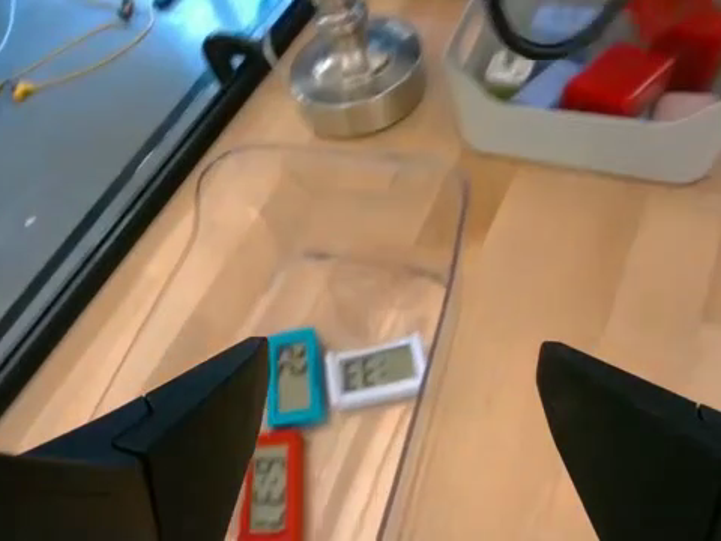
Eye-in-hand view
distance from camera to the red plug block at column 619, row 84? Approximately 323 millimeters.
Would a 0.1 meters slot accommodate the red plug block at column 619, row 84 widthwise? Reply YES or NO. YES.
